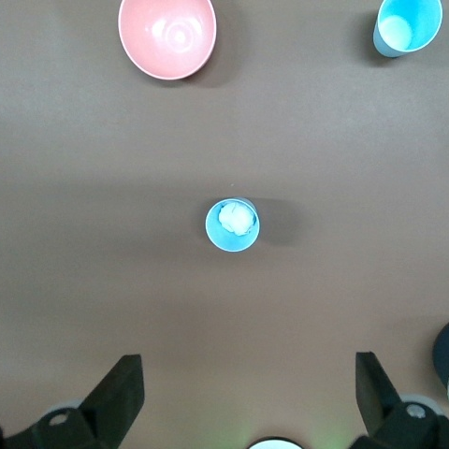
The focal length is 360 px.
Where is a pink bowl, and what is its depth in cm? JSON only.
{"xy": [166, 35], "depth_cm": 52.5}
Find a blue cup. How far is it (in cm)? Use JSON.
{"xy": [231, 220], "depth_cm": 57.4}
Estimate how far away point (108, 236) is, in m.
0.61
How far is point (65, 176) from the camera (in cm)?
59.3
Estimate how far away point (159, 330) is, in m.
0.65
